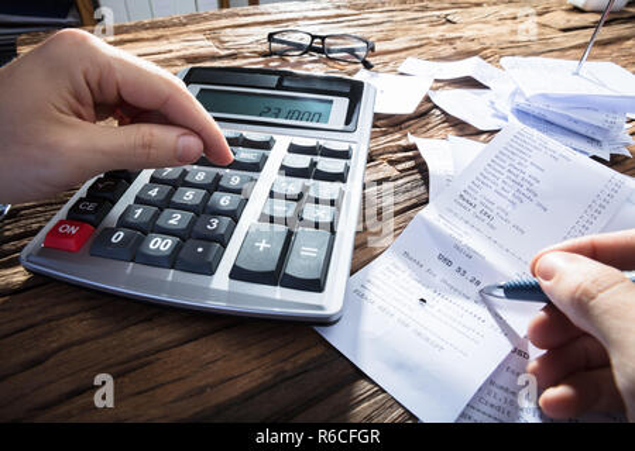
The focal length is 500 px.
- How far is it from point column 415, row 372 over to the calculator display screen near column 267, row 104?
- My estimate is 20.6 centimeters.
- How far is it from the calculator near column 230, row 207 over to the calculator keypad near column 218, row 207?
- My estimate is 0.7 centimeters.
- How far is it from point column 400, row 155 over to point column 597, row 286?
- My estimate is 16.8 centimeters.
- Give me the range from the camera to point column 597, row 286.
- Point column 597, row 286 sits about 20.8 centimeters away.
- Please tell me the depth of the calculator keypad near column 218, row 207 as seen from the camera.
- Looks like 26.4 centimeters.
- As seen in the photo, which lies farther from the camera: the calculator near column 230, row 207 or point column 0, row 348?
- The calculator near column 230, row 207, it's more distant.
